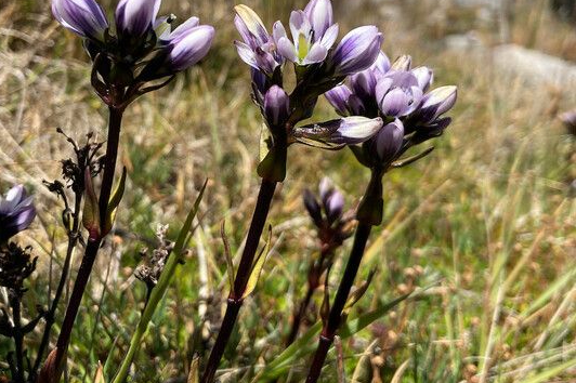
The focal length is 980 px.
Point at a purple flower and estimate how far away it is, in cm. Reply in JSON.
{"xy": [394, 106], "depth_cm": 29.7}
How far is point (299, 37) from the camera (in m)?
0.295
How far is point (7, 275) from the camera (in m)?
0.295
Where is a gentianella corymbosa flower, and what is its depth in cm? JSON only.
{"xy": [309, 78], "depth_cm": 28.4}
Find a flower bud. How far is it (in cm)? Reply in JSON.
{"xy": [340, 131], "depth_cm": 27.9}
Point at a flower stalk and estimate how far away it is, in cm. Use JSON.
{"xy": [75, 294], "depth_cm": 28.4}
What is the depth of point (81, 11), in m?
0.270
